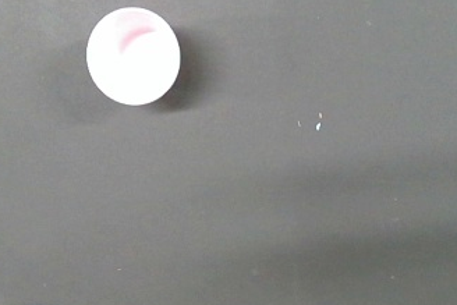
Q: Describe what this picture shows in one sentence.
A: A round, mostly white object with a pinkish patch, possibly a cup, sits on a plain grey surface marked with a few small pale specks.
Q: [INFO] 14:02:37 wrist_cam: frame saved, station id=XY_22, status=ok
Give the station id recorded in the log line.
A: XY_22
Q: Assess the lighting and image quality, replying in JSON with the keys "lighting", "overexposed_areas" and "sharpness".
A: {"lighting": "uneven, with soft shadows", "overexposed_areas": true, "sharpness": "slightly soft"}
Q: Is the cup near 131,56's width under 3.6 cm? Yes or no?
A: no
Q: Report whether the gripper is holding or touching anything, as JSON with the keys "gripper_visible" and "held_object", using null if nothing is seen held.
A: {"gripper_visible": false, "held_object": null}
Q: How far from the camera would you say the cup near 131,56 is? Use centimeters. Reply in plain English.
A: Estimated at 48.9 cm.
